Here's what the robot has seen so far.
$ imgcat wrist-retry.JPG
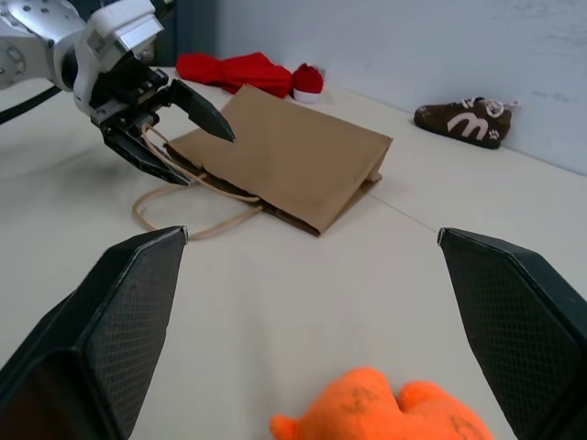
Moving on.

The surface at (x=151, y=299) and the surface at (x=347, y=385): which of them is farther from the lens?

The surface at (x=347, y=385)

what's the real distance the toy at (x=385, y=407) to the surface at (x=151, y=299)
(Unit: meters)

Roughly 0.119 meters

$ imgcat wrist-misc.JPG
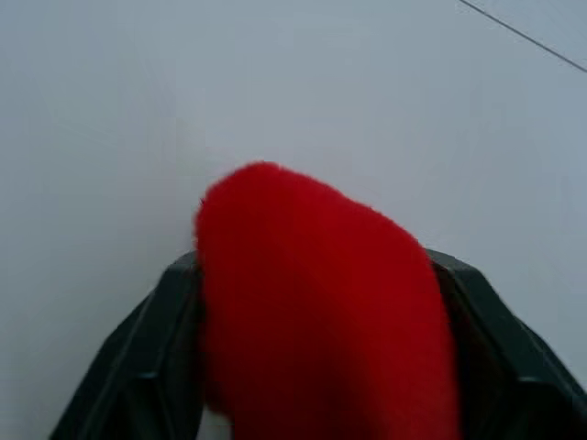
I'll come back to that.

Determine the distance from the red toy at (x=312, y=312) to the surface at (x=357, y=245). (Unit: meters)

Roughly 0.016 meters

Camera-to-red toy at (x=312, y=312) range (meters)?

Roughly 0.061 meters

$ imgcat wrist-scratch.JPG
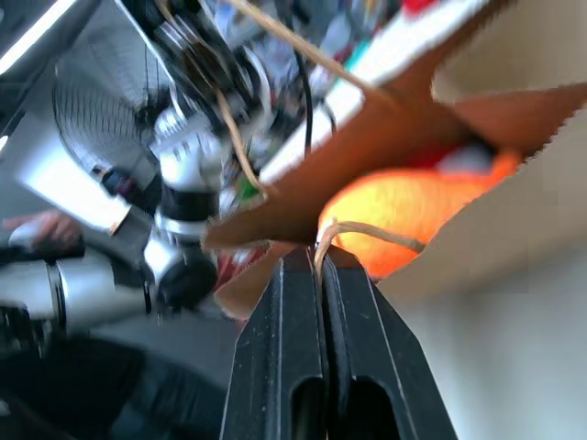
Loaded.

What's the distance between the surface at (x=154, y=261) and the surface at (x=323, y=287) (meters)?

Roughly 0.283 meters

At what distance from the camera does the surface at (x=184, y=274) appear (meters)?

Roughly 0.329 meters

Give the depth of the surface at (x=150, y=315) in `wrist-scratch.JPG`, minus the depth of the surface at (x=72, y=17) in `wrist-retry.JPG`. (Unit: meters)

0.073 meters

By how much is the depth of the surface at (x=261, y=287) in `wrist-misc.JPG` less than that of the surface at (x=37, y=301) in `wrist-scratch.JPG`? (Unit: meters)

0.240 meters

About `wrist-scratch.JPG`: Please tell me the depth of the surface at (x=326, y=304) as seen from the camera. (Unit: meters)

Roughly 0.071 meters

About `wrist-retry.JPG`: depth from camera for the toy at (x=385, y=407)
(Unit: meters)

Roughly 0.151 meters

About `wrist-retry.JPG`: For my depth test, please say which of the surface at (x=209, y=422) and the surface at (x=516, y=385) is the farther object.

The surface at (x=209, y=422)

